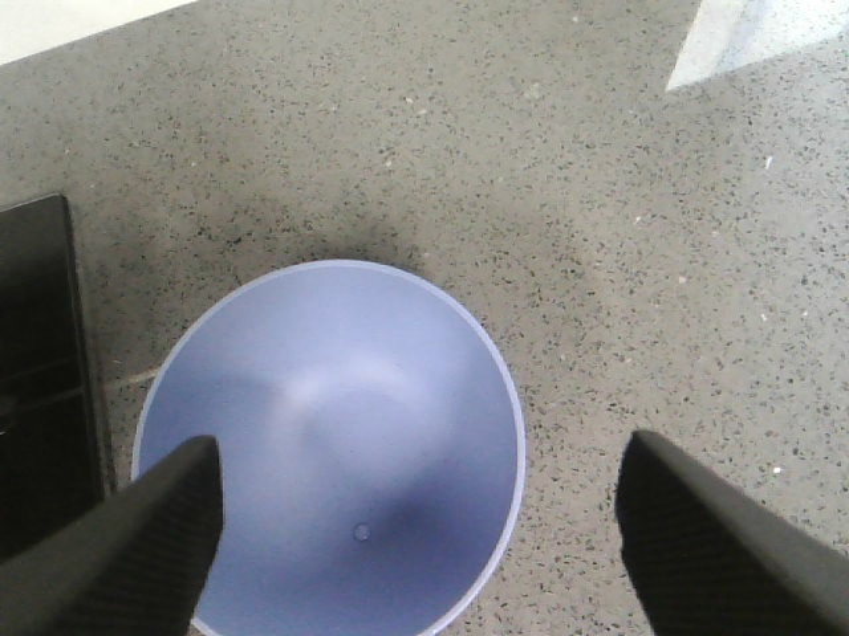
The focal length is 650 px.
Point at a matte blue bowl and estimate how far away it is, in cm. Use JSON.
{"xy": [354, 396], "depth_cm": 31.8}
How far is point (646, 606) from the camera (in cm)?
10.5
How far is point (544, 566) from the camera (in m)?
0.294
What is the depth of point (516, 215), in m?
0.347
